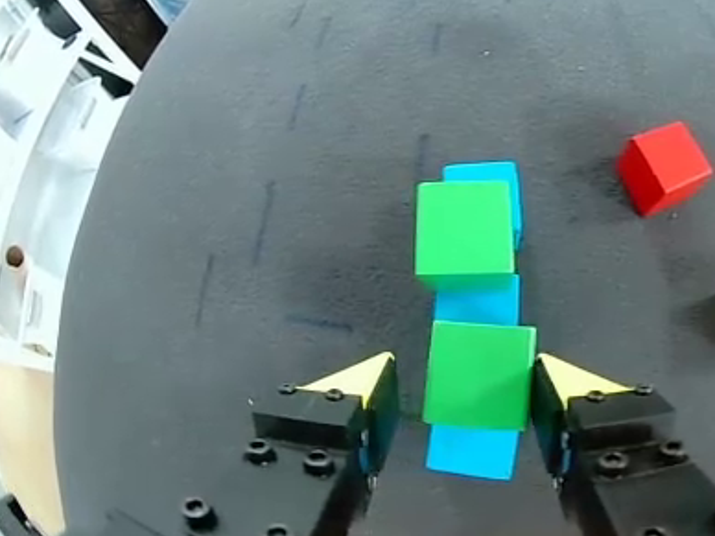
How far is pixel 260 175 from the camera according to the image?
0.221 meters

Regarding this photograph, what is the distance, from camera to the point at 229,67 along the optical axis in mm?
265

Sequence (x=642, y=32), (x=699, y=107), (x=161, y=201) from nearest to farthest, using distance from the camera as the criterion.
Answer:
(x=699, y=107), (x=642, y=32), (x=161, y=201)

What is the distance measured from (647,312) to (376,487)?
14.5cm

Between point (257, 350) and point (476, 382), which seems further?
point (257, 350)

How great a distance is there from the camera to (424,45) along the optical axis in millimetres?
210

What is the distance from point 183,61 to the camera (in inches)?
11.56

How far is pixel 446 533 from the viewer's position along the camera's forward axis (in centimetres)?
14.3

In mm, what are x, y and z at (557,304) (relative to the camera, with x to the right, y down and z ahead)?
(84, 18, 151)

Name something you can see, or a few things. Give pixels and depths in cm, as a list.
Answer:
- green cube (481,372): 9.9 cm
- end blue cube (470,452): 12.3 cm

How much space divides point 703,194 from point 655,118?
51 millimetres

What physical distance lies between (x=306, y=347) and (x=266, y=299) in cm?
3.4

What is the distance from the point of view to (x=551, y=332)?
0.149 metres

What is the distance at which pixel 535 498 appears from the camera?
13.4 cm

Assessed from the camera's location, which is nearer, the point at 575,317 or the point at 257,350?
the point at 575,317

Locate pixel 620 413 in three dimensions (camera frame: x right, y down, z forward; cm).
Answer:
(5.1, 3.3, 6.3)

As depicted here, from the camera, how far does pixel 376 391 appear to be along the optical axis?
0.329ft

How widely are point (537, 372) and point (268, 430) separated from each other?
71 mm
